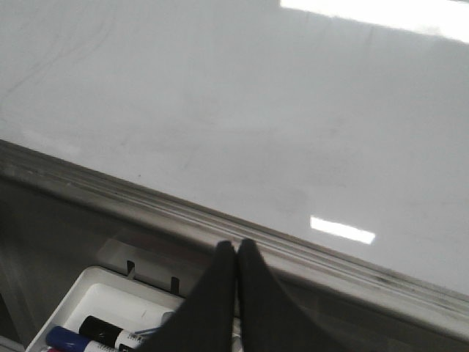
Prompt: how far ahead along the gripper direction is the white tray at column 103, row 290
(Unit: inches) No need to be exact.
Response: 6 in from the fingertips.

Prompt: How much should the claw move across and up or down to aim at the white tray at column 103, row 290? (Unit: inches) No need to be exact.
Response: Adjust 4 in left and 5 in down.

